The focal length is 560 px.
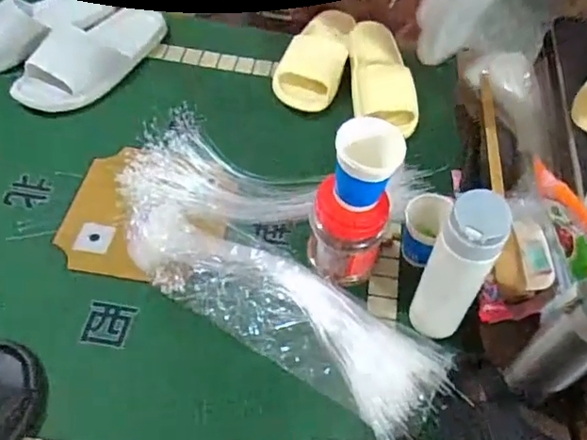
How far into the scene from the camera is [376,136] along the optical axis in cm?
59.7

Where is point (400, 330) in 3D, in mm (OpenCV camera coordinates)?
(134, 138, 693)

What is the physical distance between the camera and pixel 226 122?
93.3 centimetres

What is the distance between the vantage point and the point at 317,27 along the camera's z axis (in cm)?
104.9

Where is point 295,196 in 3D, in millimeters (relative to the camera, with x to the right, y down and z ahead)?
(3, -35, 840)

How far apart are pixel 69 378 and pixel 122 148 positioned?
0.35 meters

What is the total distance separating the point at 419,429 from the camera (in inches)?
23.93

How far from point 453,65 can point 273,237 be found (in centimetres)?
51.4

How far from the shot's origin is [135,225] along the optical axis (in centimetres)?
72.3

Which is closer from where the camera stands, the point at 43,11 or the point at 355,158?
the point at 355,158

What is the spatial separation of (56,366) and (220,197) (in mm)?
297

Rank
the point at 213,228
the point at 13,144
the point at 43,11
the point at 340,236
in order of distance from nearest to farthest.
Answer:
the point at 340,236 < the point at 213,228 < the point at 13,144 < the point at 43,11

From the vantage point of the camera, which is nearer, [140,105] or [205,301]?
[205,301]

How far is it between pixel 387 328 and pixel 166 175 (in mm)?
388

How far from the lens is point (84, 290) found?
2.401 ft

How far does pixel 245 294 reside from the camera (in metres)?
0.72

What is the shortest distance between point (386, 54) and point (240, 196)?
0.37 metres

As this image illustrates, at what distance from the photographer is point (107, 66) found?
961mm

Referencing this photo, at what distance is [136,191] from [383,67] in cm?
44.9

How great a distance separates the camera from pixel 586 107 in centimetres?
78.5

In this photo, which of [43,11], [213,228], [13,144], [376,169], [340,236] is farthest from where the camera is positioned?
[43,11]

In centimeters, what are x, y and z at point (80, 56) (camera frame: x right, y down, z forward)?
(-34.8, -26.9, 94.5)

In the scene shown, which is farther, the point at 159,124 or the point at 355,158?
the point at 159,124
